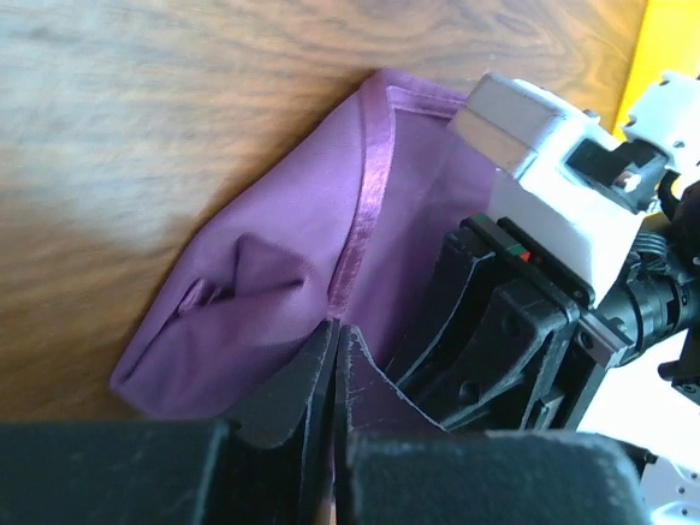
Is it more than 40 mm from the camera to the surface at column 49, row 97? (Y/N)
Y
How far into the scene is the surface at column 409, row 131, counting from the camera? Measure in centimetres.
17.7 cm
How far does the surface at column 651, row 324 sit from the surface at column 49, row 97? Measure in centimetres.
20.3 cm
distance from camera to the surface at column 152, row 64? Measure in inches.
4.1 in
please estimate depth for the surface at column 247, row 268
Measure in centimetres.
13.1 cm
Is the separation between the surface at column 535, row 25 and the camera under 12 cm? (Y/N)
N
